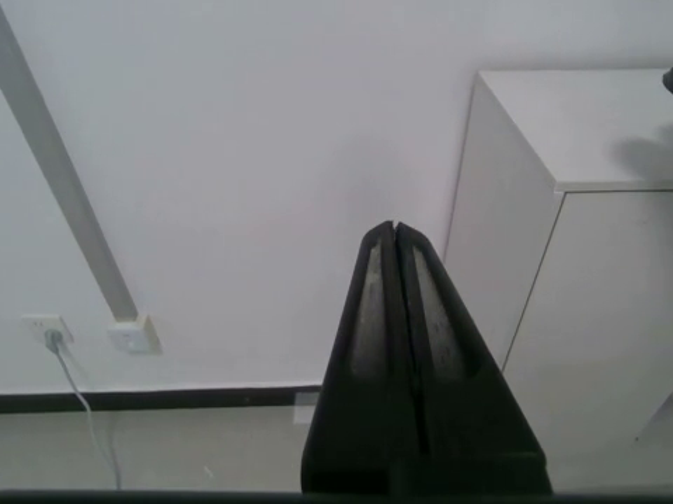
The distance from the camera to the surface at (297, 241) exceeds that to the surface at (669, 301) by 27.9 cm.
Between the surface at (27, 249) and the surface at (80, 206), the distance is 14.4 cm.
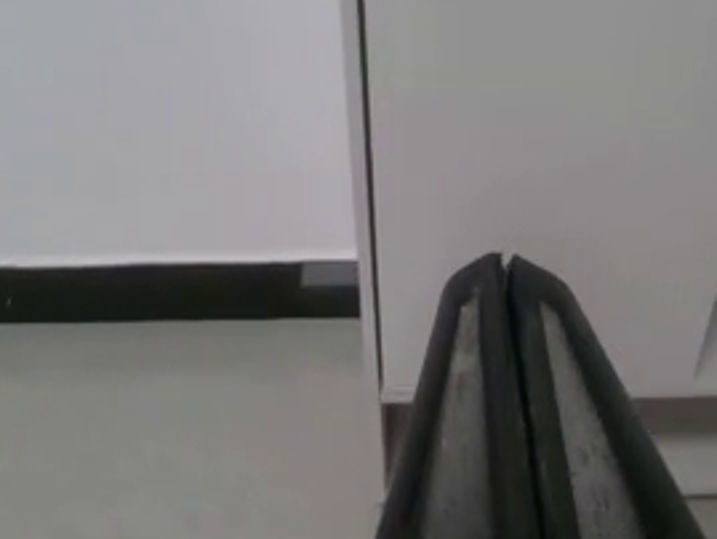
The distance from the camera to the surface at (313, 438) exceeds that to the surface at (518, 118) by 29.0 cm.
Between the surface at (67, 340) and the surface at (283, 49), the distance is 35.9 cm.
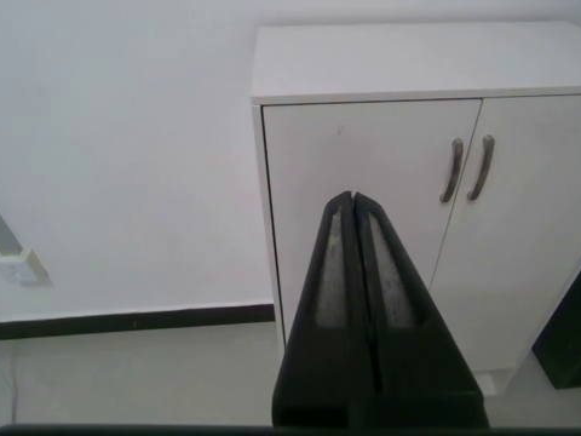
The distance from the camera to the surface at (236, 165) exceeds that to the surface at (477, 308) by 10.5 cm.
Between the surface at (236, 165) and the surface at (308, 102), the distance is 36.8 cm.
